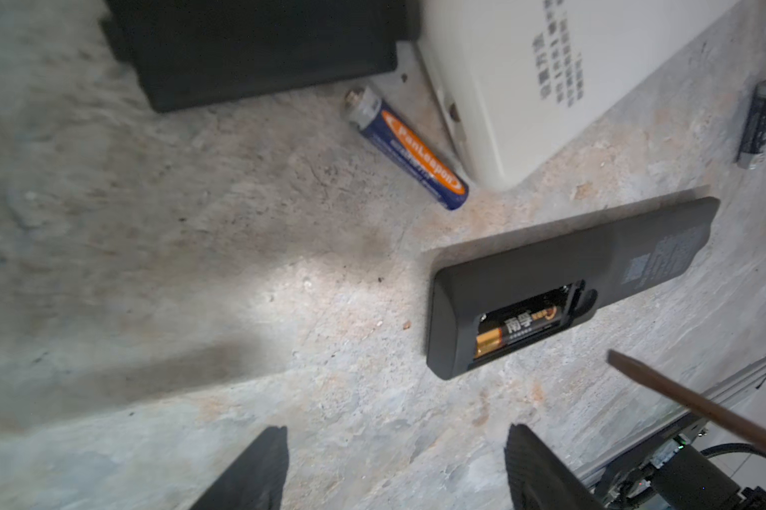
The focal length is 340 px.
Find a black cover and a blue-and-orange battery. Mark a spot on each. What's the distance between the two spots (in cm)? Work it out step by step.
Black cover: pixel (246, 19), depth ≈ 6.5 cm
Blue-and-orange battery: pixel (405, 149), depth ≈ 8.4 cm
Difference across the image ≈ 3.6 cm
Depth difference = 8.4 - 6.5 = 1.9 cm
Distance = sqrt(difference across the image^2 + depth difference^2) = sqrt(3.6^2 + 1.9^2) = 4.1 cm
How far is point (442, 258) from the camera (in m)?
0.119
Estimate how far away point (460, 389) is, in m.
0.163
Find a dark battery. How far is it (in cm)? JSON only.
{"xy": [761, 120], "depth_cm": 16.4}
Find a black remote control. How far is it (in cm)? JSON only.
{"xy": [652, 252], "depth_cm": 16.3}
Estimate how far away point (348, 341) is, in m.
0.116
